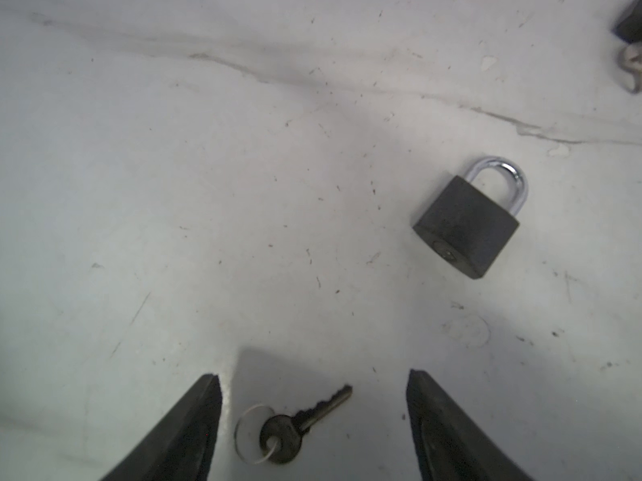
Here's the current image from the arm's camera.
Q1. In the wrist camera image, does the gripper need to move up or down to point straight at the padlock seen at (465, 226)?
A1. Up

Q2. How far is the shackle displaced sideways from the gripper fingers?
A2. Right: 8.7 centimeters

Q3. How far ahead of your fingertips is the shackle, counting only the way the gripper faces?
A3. 6.6 centimeters

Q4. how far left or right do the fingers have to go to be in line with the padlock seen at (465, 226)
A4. Right: 6.4 centimeters

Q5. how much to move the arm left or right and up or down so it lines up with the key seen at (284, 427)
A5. Left: 0.9 centimeters, down: 2.3 centimeters

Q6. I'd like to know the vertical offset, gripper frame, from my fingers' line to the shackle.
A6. Up: 5.7 centimeters

